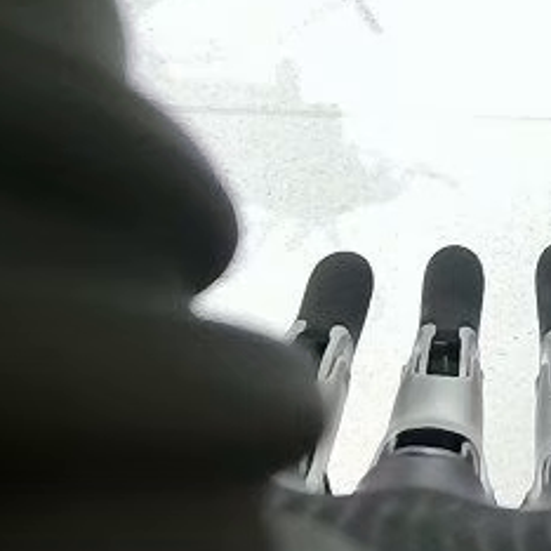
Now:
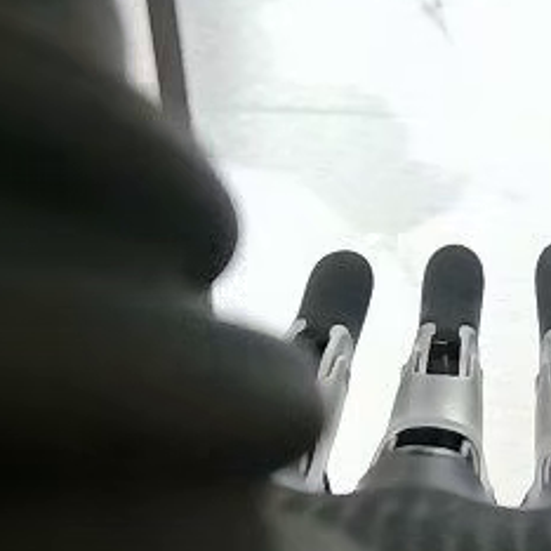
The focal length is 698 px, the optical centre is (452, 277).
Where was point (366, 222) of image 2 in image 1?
[281, 224]
